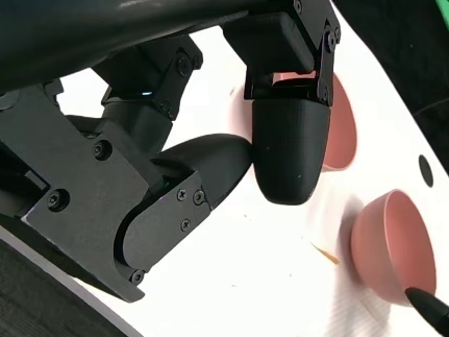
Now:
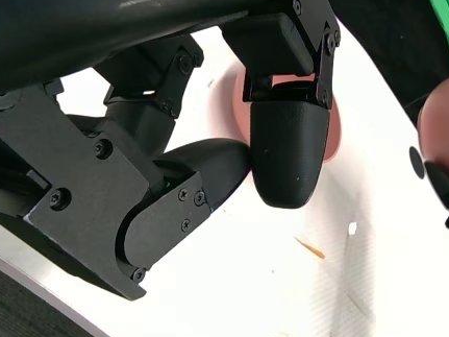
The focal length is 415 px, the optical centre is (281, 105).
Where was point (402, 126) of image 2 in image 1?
[412, 134]
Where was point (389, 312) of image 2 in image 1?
[399, 318]
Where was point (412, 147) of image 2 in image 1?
[421, 156]
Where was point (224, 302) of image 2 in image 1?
[246, 303]
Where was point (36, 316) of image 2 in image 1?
[46, 315]
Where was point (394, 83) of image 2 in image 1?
[402, 92]
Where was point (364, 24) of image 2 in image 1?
[374, 32]
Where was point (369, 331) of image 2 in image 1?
[381, 336]
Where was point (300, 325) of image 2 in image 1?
[316, 328]
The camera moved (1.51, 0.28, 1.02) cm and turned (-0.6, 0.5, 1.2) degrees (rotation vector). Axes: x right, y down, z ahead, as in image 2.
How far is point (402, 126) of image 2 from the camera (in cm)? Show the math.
In image 1: (412, 134)
Lens distortion: small
With the camera's turn undone = (412, 134) rotated by (0.6, -0.5, -1.2) degrees = (408, 127)
Shift in x = 408 - 402 = 6 px, too small to triangulate
Depth ≈ 72.6 cm
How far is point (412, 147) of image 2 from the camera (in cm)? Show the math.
In image 1: (421, 156)
Lens distortion: small
With the camera's turn undone = (421, 156) rotated by (0.6, -0.5, -1.2) degrees = (418, 149)
Shift in x = 418 - 412 = 6 px, too small to triangulate
Depth ≈ 72.8 cm
